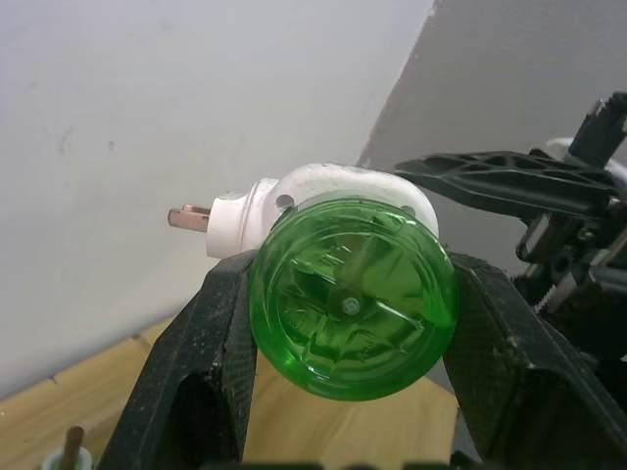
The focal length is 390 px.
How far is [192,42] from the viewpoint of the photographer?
0.24 m

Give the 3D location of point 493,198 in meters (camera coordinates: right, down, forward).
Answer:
(0.060, -0.011, 0.126)

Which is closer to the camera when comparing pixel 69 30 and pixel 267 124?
pixel 69 30

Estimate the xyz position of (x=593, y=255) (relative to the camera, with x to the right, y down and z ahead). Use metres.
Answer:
(0.097, 0.008, 0.131)

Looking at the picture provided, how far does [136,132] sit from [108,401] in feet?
0.64

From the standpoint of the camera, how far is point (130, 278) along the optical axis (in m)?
0.31

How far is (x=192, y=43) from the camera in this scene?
239 mm

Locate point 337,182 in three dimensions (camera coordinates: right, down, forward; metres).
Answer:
(0.007, -0.013, 0.106)

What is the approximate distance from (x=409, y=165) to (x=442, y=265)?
6.6 centimetres

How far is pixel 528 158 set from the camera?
0.438 feet

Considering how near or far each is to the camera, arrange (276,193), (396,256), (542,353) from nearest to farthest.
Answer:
1. (542,353)
2. (396,256)
3. (276,193)

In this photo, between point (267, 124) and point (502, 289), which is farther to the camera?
point (267, 124)

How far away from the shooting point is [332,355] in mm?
85

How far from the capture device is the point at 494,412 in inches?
2.58

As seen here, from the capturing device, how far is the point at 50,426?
251mm

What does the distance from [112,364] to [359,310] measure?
298mm

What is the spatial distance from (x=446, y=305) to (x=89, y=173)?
8.63 inches

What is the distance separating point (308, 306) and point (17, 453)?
0.832 feet

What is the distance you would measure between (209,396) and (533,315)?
56mm

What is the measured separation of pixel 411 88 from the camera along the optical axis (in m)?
0.59

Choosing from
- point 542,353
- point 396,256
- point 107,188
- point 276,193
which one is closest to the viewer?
point 542,353

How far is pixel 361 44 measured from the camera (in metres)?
0.44

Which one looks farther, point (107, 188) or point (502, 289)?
point (107, 188)
